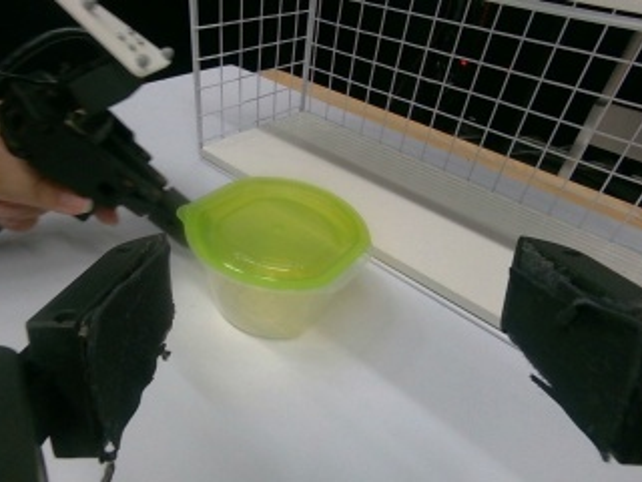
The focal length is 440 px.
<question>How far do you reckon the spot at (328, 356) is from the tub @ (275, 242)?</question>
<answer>roughly 7.6cm</answer>
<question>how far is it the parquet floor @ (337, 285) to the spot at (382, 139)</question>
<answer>not found</answer>
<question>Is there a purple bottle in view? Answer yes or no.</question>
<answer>no</answer>
